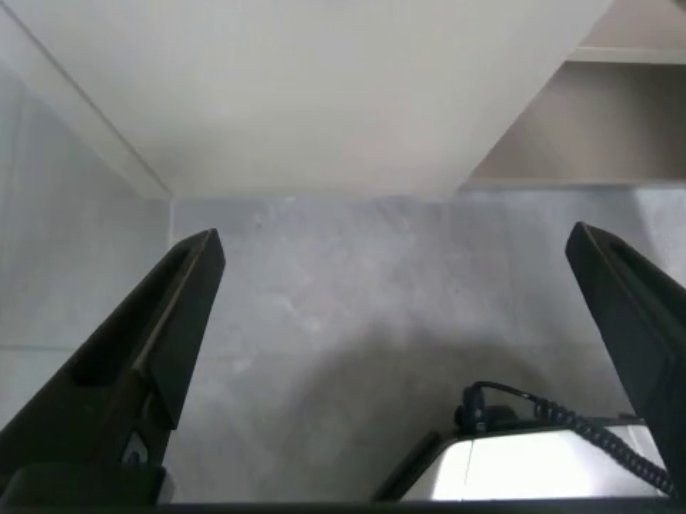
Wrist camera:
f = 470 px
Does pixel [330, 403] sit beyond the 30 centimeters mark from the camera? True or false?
True.
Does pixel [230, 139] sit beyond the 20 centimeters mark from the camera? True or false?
True.
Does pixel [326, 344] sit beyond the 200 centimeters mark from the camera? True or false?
False.
